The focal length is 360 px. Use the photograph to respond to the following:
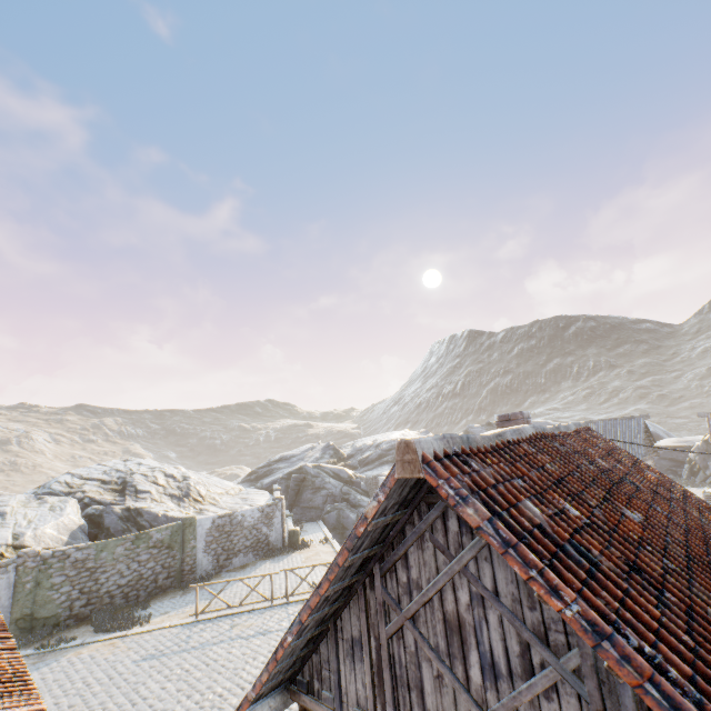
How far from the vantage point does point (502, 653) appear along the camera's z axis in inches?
119

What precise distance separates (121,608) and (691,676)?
2083 centimetres

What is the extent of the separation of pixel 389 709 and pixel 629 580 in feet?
8.92

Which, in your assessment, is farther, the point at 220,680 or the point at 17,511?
the point at 17,511

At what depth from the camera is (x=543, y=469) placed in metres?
4.24

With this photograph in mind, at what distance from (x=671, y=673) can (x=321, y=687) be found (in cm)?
386

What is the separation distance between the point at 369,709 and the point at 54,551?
17.4m

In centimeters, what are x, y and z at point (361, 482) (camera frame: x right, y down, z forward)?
(60, 1242, 3472)

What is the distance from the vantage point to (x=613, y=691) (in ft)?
8.30

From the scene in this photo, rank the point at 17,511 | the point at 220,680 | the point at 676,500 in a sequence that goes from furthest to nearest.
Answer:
the point at 17,511 > the point at 220,680 > the point at 676,500

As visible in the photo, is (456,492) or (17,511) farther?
(17,511)

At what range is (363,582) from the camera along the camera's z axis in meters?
4.04

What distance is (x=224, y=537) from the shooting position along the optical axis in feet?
65.8

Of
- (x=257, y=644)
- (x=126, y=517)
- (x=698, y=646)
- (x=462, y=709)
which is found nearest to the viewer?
(x=698, y=646)

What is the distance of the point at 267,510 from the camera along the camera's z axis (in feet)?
73.3

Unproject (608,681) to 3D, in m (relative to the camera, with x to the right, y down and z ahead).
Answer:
(1.82, 2.34, 2.55)

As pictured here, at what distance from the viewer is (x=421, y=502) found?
3.70 meters

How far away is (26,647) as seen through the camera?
1316 centimetres

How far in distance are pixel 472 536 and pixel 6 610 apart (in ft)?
63.3

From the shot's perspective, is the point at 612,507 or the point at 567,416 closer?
the point at 612,507

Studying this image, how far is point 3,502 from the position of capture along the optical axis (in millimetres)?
17547

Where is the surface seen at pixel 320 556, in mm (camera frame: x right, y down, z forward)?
(-2029, 11625, 20609)

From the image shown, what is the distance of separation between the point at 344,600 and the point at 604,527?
2906 millimetres
